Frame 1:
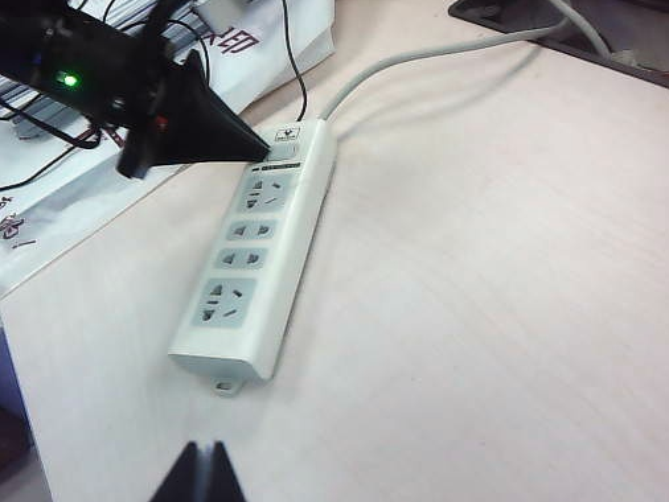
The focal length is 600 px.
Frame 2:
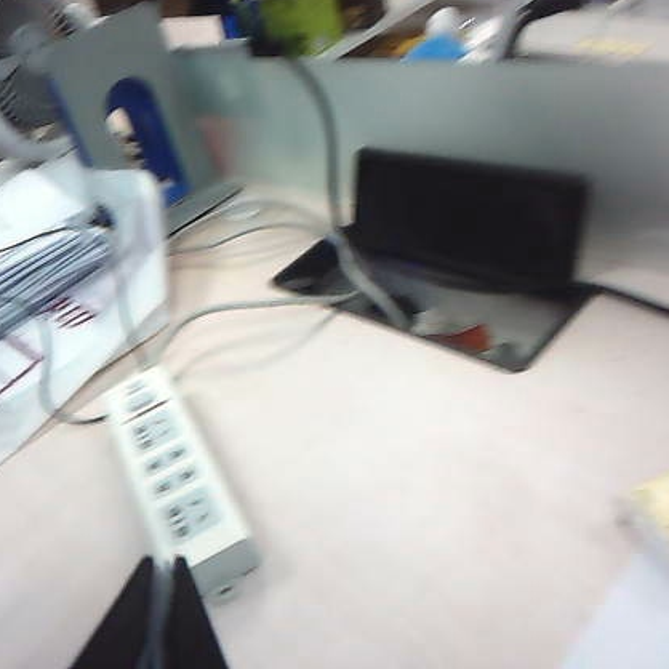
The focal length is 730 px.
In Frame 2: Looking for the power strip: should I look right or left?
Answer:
left
